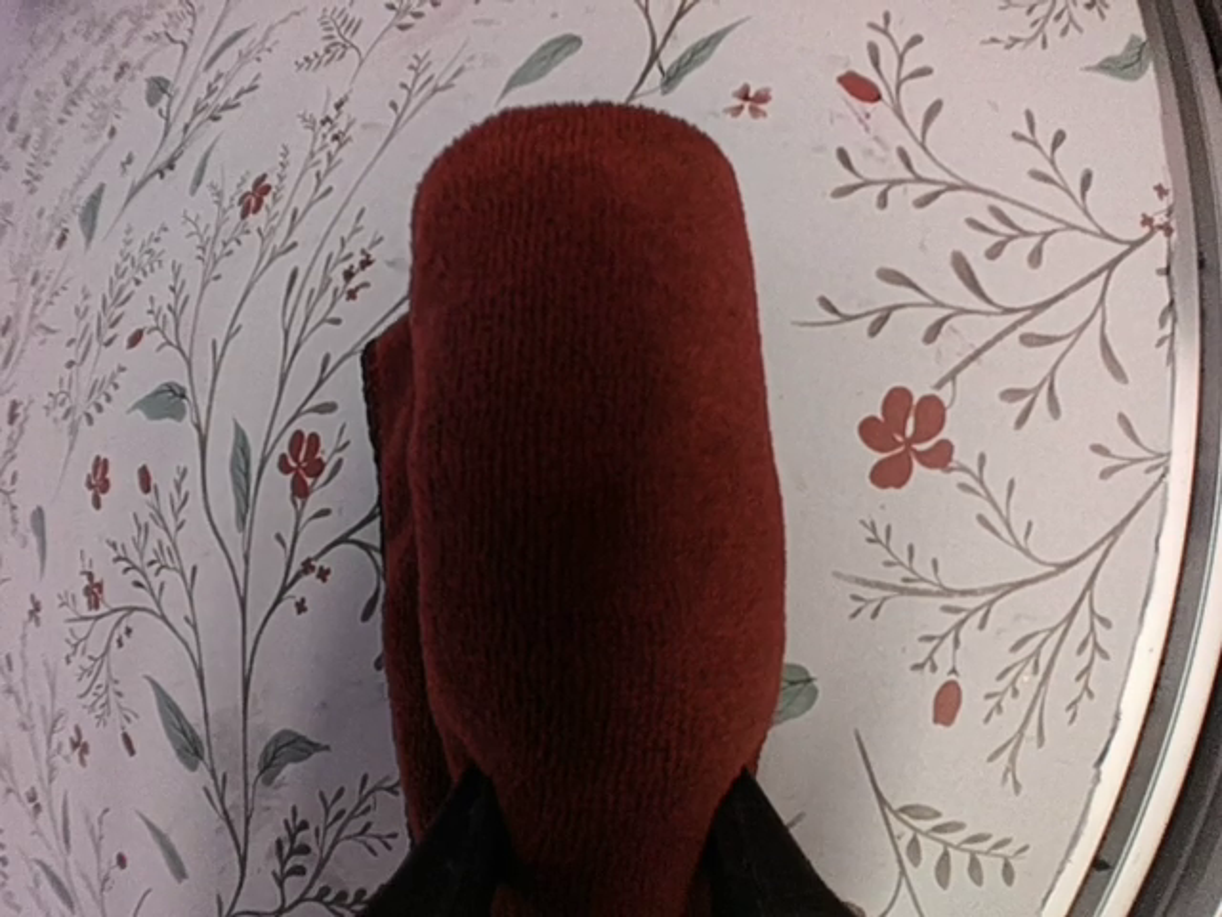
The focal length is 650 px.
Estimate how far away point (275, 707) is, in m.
0.135
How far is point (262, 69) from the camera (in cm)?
17.9
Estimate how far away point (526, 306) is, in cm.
7.1
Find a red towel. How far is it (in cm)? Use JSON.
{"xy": [583, 478], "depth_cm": 7.0}
